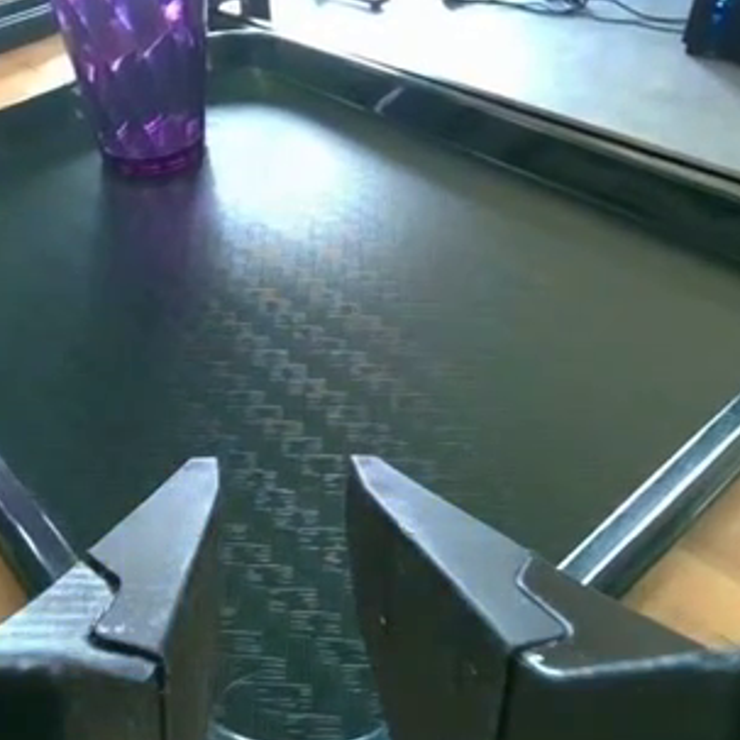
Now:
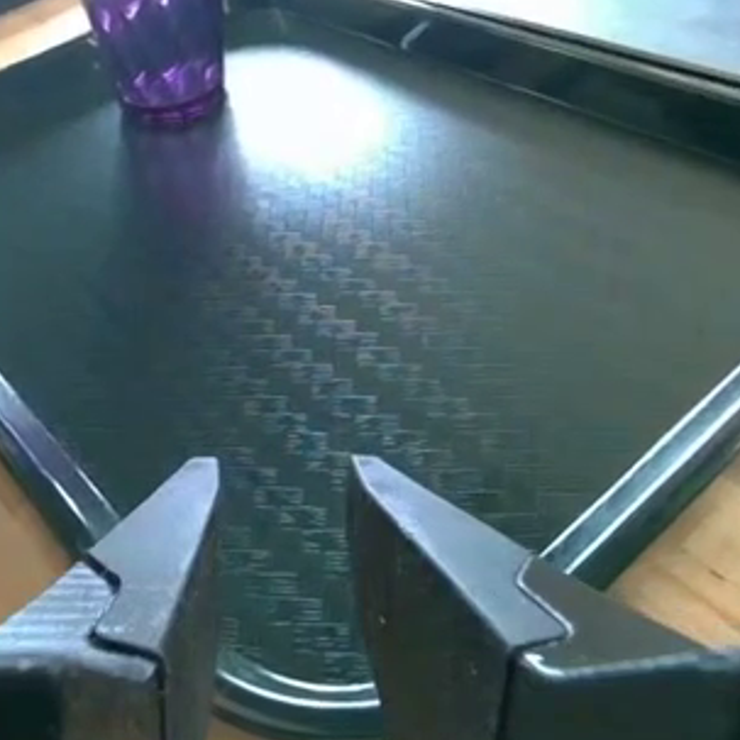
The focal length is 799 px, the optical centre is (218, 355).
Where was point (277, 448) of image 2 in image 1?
[246, 504]
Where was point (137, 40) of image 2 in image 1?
[121, 93]
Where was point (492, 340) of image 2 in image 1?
[458, 404]
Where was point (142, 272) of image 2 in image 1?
[117, 322]
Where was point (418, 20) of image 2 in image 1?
[392, 87]
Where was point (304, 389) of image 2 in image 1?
[274, 446]
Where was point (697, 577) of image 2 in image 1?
hidden
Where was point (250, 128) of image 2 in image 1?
[227, 183]
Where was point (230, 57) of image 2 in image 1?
[211, 113]
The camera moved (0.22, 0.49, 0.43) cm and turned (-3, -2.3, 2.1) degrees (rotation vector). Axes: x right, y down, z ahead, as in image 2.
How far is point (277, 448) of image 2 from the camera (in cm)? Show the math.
Match in image 1: (246, 504)
Lens distortion: small
Corrected for the turn = (246, 504) rotated by (3, 2.3, -2.1) degrees = (282, 460)
Parallax in y = 460 - 448 = 12 px
Pixels from centre = 460 - 355 = 105 px
Depth = (focal length × move down - pixels from centre × move ahead) / parallax = (799 × 0.49 - 105 × 0.43) / 12 = (391.51 - 45.15) / 12 = 346.36 / 12 = 28.9 cm
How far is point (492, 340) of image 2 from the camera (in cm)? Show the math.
Match in image 1: (458, 404)
Lens distortion: small
Corrected for the turn = (458, 404) rotated by (3, 2.3, -2.1) degrees = (494, 353)
Parallax in y = 353 - 340 = 13 px
Pixels from centre = 353 - 355 = -2 px
Depth = (focal length × move down - pixels from centre × move ahead) / parallax = (799 × 0.49 - (-2) × 0.43) / 13 = (391.51 - (-0.86)) / 13 = 392.37 / 13 = 30.2 cm
